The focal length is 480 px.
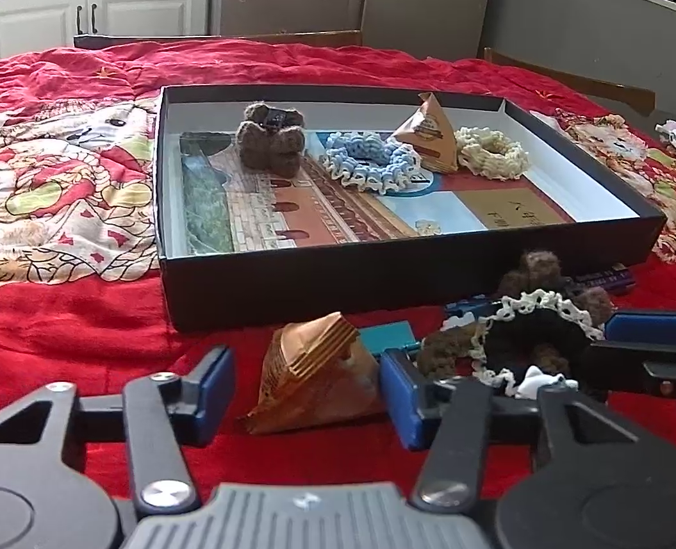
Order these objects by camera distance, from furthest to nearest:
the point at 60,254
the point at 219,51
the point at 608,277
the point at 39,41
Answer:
1. the point at 39,41
2. the point at 219,51
3. the point at 608,277
4. the point at 60,254

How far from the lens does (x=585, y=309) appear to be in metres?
0.20

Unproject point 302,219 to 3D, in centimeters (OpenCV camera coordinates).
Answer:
(-2.0, -3.1, 26.7)

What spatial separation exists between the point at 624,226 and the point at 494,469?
180mm

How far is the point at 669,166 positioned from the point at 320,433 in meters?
0.56

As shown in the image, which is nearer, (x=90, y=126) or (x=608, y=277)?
(x=608, y=277)

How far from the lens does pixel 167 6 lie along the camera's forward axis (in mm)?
1432

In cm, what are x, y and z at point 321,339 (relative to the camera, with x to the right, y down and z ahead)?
(-0.5, 2.1, 15.2)

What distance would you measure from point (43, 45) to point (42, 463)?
1.86 m

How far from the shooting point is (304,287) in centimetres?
20.0

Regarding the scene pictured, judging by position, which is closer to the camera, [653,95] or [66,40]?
[653,95]

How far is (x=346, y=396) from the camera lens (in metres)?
0.16

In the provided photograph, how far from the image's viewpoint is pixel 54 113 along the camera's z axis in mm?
362

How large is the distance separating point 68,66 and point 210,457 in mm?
504

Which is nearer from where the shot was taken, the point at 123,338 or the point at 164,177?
the point at 123,338

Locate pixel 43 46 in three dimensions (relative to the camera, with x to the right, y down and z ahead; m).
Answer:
(-1.072, -0.824, 1.356)

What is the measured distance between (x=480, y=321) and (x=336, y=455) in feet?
0.28

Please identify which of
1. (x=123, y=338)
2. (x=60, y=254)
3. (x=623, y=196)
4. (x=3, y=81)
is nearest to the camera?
(x=123, y=338)

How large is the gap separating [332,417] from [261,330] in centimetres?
5.9

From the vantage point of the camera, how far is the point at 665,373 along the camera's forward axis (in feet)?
0.43

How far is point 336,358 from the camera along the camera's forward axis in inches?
5.97

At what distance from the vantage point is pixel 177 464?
0.07m

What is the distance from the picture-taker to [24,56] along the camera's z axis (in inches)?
18.51
